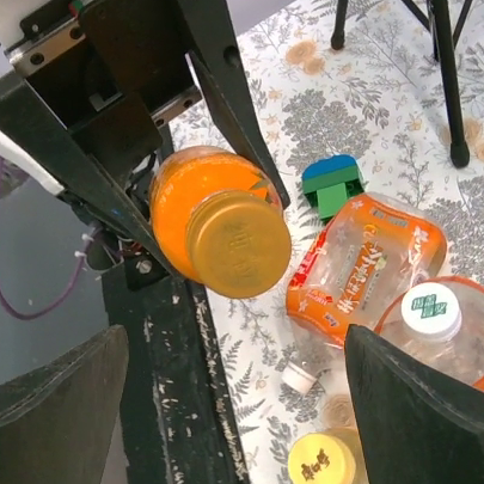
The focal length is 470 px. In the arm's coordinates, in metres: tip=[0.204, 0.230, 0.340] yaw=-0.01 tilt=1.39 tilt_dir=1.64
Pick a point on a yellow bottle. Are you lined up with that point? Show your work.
Yellow bottle: pixel (326, 460)
Spot straight below the gripper: (397, 457)
Error right in the picture ≈ -0.004 m
Error up in the picture ≈ -0.026 m
Picture right, in the arm's axes = (cos(yaw), sin(yaw)) = (cos(-0.01), sin(-0.01)) = (1.000, -0.010)
Picture up, in the arm's axes = (-sin(yaw), cos(yaw)) = (0.010, 1.000)
Move = error right * picture right + error up * picture up = -0.004 * (1.000, -0.010) + (-0.026) * (0.010, 1.000) = (-0.004, -0.026) m
New position = tip + move = (0.204, 0.230) + (-0.004, -0.026) = (0.200, 0.204) m
Length of the move = sqrt((-0.004)^2 + (-0.026)^2) = 0.026 m
Lined up (within 0.02 m)? 0.026 >= 0.02, so no
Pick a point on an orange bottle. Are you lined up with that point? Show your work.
Orange bottle: pixel (220, 230)
Spot straight below the gripper: (397, 457)
Error right in the picture ≈ -0.008 m
Error up in the picture ≈ 0.043 m
Picture right, in the arm's axes = (cos(yaw), sin(yaw)) = (cos(-0.01), sin(-0.01)) = (1.000, -0.010)
Picture up, in the arm's axes = (-sin(yaw), cos(yaw)) = (0.010, 1.000)
Move = error right * picture right + error up * picture up = -0.008 * (1.000, -0.010) + 0.043 * (0.010, 1.000) = (-0.008, 0.043) m
New position = tip + move = (0.204, 0.230) + (-0.008, 0.043) = (0.196, 0.273) m
Length of the move = sqrt((-0.008)^2 + 0.043^2) = 0.044 m
Lined up (within 0.02 m)? 0.044 >= 0.02, so no
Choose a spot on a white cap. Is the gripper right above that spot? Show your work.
White cap: pixel (429, 310)
Spot straight below the gripper: (397, 457)
Error right in the picture ≈ 0.055 m
Error up in the picture ≈ 0.048 m
Picture right, in the arm's axes = (cos(yaw), sin(yaw)) = (cos(-0.01), sin(-0.01)) = (1.000, -0.010)
Picture up, in the arm's axes = (-sin(yaw), cos(yaw)) = (0.010, 1.000)
Move = error right * picture right + error up * picture up = 0.055 * (1.000, -0.010) + 0.048 * (0.010, 1.000) = (0.055, 0.047) m
New position = tip + move = (0.204, 0.230) + (0.055, 0.047) = (0.259, 0.277) m
Length of the move = sqrt(0.055^2 + 0.047^2) = 0.072 m
Lined up (within 0.02 m)? 0.072 >= 0.02, so no
